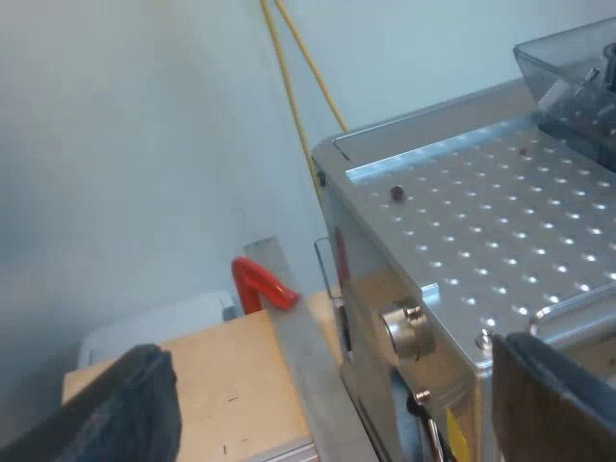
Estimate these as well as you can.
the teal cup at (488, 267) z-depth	not found
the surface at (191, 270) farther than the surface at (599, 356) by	26.0 inches
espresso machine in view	1
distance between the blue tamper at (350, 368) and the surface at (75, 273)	no blue tamper in this image
